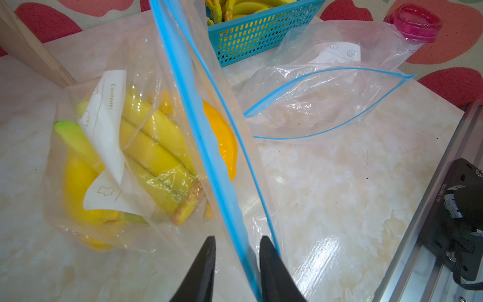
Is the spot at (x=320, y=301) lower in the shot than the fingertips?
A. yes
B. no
A. yes
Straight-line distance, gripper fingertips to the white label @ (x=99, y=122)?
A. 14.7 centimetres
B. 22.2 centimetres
A. 14.7 centimetres
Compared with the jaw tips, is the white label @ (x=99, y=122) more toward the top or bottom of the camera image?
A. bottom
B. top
B. top
